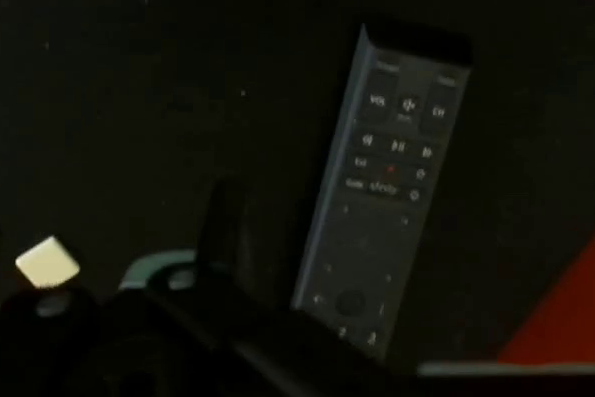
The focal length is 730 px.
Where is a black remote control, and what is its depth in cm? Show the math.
Pixel: (405, 89)
Edge pixels: (325, 173), (430, 200)
Apparent size = sqrt((430 - 325)^2 + (200 - 173)^2) = 108 px
Actual size: about 4.7 cm
Depth = focal length * actual size / apparent size = 730 * 4.7 / 108 = 31.8 cm
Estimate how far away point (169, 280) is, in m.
0.11
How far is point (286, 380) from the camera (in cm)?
8.6
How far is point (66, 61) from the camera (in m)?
0.28
